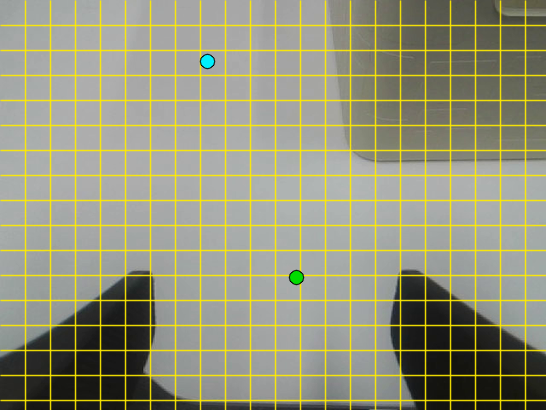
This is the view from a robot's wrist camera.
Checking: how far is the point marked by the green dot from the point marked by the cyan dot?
The distance is about 274 mm.
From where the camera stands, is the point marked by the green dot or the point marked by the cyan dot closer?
The point marked by the green dot is in front.
